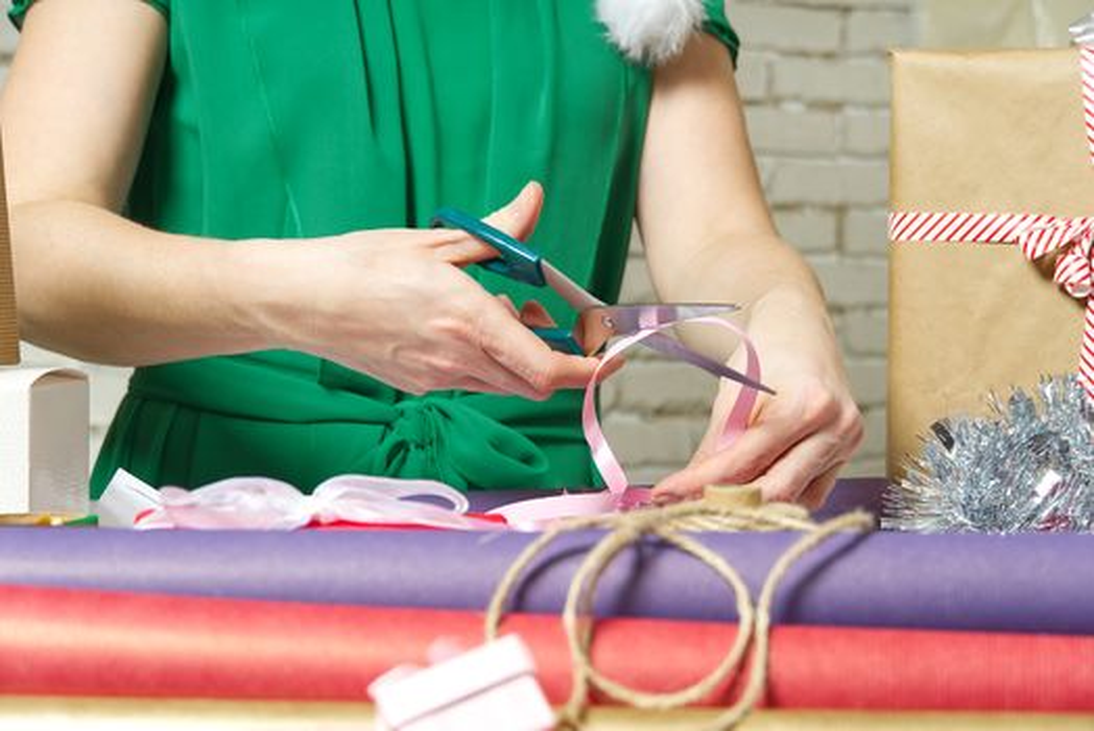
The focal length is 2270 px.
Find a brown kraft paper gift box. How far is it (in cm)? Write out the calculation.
Pixel: (973, 283)
Opposite edges: (898, 475), (1003, 53)
Size in the image = sqrt((1003 - 898)**2 + (475 - 53)**2) = 435 px
Real size ~ 22.7 cm
Distance from the camera = focal length * real size / size in the image = 2270 * 22.7 / 435 = 118.5 cm
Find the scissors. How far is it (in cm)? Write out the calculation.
Pixel: (587, 303)
Opposite edges: (433, 224), (771, 391)
Size in the image = sqrt((771 - 433)**2 + (391 - 224)**2) = 377 px
Real size ~ 17.5 cm
Distance from the camera = focal length * real size / size in the image = 2270 * 17.5 / 377 = 105.4 cm
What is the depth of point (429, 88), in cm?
129.0
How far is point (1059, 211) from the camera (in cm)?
117.0
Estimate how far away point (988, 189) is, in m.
1.181
